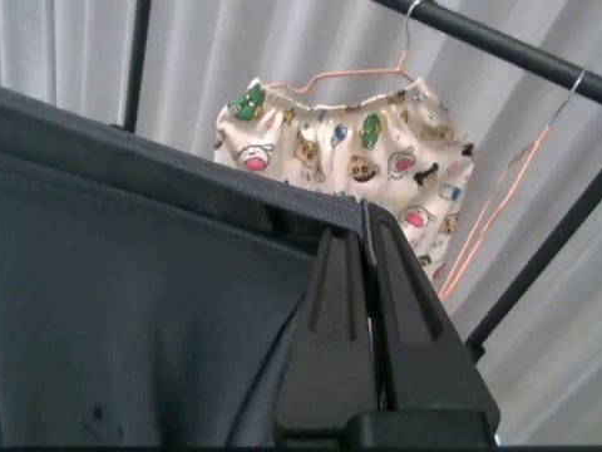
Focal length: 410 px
Estimate depth: the surface at (x=262, y=70).
About 50.0 inches
I want to know how far the surface at (x=326, y=141) is from the camera.
About 20.2 inches
Next, the distance between the surface at (x=326, y=141) and the surface at (x=562, y=26).
About 29.1 inches
